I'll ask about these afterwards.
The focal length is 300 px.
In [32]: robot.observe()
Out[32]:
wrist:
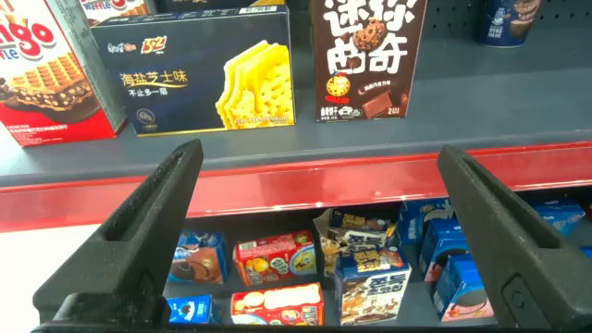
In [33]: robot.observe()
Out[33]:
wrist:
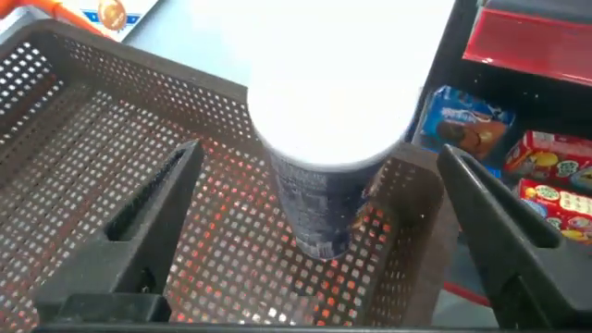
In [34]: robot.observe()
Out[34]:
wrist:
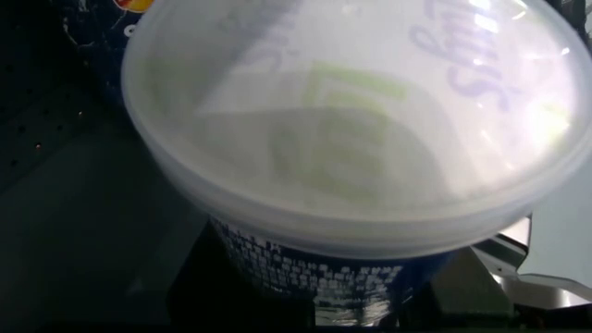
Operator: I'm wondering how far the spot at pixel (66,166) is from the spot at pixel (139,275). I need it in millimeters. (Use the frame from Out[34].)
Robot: 145 mm.
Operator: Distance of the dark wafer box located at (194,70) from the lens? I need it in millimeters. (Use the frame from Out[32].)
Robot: 260 mm.
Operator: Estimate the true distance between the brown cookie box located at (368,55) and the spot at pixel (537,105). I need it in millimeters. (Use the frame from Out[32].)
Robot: 199 mm.
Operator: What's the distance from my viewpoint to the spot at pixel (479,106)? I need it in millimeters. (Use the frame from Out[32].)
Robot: 315 mm.
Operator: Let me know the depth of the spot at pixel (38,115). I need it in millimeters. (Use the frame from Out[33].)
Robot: 387 mm.
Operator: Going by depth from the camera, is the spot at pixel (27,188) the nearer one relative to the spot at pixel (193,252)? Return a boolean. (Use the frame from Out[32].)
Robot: True
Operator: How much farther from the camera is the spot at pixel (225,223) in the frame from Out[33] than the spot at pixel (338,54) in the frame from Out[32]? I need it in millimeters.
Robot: 60 mm.
